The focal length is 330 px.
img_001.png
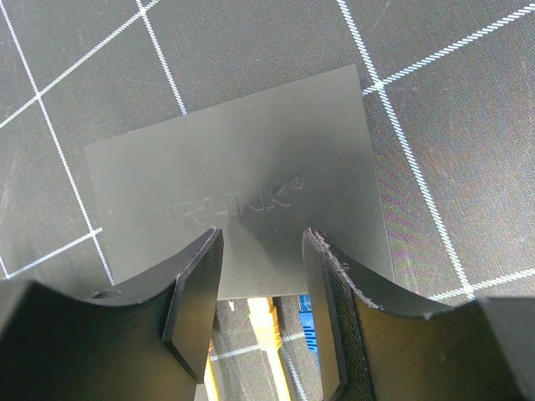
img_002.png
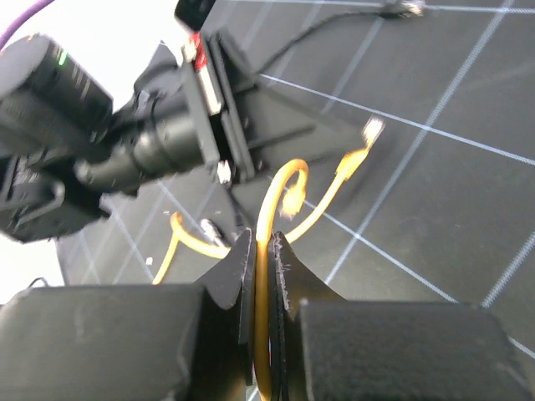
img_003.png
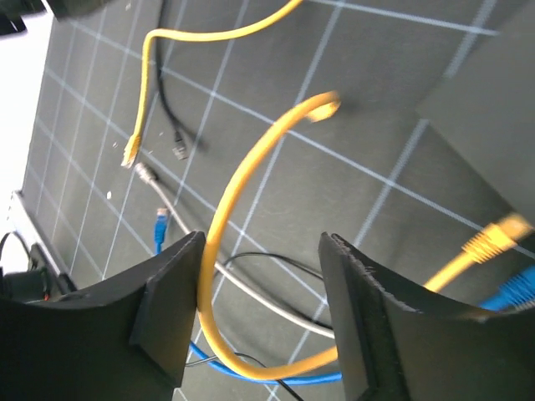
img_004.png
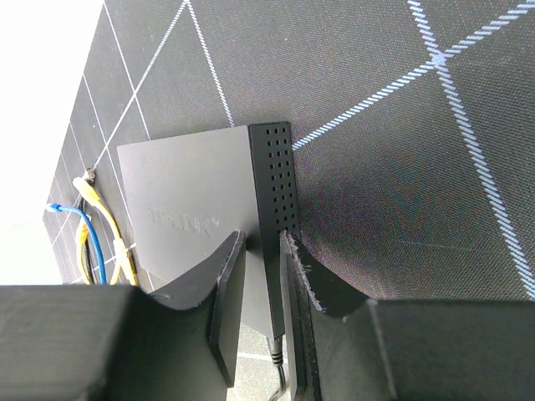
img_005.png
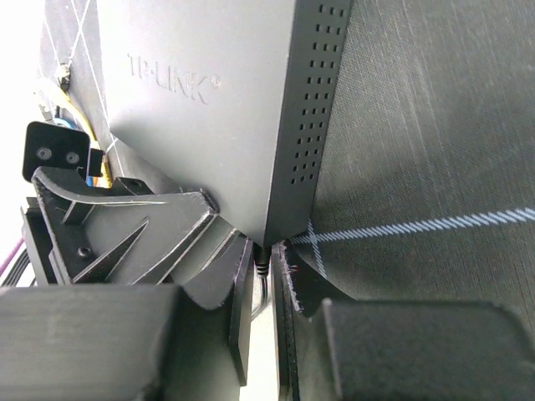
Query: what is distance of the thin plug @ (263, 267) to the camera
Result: About 13.8 centimetres
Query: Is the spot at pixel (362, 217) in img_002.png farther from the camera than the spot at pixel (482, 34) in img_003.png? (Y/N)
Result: Y
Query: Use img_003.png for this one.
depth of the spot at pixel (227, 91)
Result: About 33.8 centimetres
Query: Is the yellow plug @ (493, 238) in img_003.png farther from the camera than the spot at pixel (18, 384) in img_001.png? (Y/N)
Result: Y
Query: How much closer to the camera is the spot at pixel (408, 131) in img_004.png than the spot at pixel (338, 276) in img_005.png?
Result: 2.1 centimetres
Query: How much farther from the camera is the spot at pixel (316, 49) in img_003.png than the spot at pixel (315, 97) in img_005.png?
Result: 16.3 centimetres
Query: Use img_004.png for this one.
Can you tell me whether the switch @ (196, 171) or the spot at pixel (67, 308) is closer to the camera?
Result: The spot at pixel (67, 308)
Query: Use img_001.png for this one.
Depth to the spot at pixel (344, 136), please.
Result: About 14.3 centimetres
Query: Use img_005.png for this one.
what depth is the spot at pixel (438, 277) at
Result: About 10.1 centimetres
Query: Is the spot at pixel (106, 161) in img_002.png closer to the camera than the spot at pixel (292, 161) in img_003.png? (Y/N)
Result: Y
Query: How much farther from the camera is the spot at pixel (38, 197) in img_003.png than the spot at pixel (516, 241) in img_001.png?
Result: 54.1 centimetres
